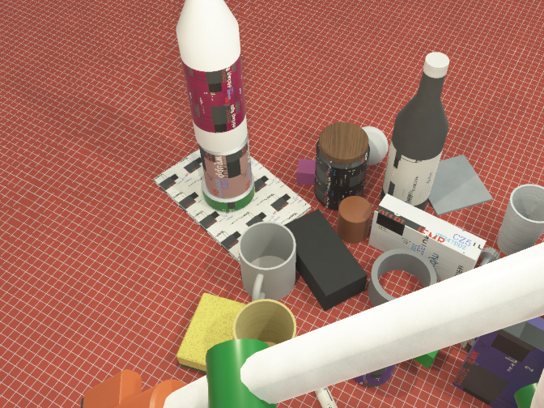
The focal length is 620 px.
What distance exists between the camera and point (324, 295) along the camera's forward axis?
0.869 meters

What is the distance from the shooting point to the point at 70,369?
86.0 centimetres

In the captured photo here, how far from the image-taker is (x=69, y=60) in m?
1.242

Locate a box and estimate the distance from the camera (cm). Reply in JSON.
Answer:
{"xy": [506, 362], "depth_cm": 71.1}

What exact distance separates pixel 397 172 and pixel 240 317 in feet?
1.053

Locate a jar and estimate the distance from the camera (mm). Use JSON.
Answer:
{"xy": [341, 163], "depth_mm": 912}

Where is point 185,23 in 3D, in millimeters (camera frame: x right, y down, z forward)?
(-101, -211, 729)

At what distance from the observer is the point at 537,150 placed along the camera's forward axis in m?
1.073

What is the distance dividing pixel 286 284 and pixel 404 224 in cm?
18.9

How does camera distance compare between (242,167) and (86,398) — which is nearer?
(86,398)

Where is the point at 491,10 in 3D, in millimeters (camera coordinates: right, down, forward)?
(472, -415, 1310)

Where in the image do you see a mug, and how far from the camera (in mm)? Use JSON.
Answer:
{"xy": [267, 253], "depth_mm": 950}

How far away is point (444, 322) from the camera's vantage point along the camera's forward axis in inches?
15.89

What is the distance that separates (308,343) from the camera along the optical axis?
0.461 meters

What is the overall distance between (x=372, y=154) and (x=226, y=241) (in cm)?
28.1

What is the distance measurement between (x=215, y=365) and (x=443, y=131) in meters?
0.500

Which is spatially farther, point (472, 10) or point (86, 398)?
point (472, 10)

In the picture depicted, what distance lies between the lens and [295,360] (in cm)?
46.1

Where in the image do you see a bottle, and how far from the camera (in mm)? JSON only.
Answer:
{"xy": [418, 138], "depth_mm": 840}

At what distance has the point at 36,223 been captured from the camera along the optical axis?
1.009m

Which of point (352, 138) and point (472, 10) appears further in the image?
point (472, 10)
